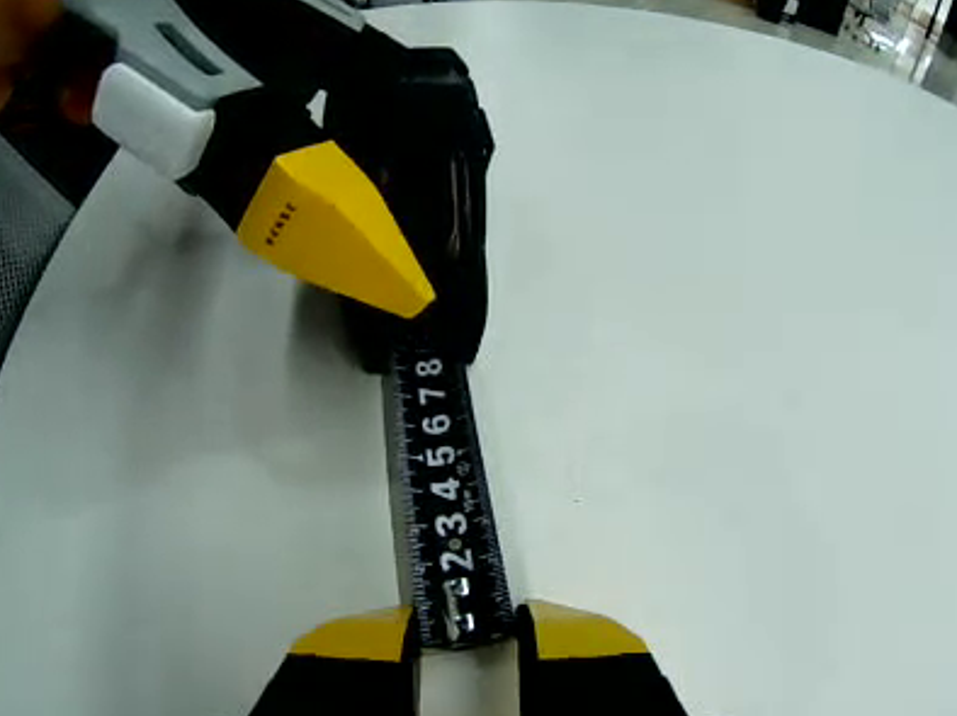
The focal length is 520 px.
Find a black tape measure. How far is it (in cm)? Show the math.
Position in the image: (445, 527)
Opposite edges: (395, 505), (486, 487)
Apparent span = sqrt((486 - 395)^2 + (505 - 487)^2) = 93 px
Real span ≈ 2.4 cm
Distance from the camera = focal length * real span / apparent span = 520 * 2.4 / 93 = 13.4 cm
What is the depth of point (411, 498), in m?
0.130
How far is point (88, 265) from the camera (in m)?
0.209
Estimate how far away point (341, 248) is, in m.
0.116
